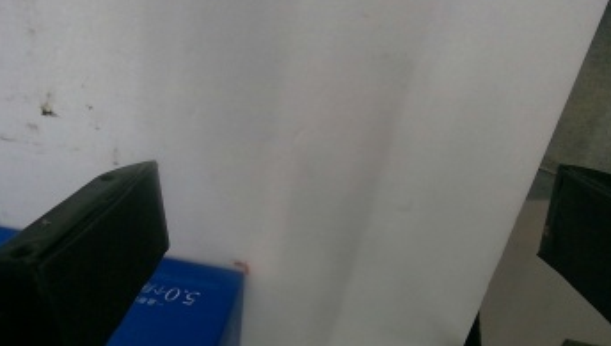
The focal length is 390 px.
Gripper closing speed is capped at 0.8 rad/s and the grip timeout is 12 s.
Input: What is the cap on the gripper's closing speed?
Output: 0.8 rad/s
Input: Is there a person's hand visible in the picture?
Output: No
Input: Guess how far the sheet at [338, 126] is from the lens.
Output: The camera is 19.4cm from the sheet at [338, 126].
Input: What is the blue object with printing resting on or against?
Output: A large white surface
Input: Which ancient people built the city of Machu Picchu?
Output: The Inca built Machu Picchu in the fifteenth century.
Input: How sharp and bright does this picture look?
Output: Slightly blurry and rather dim
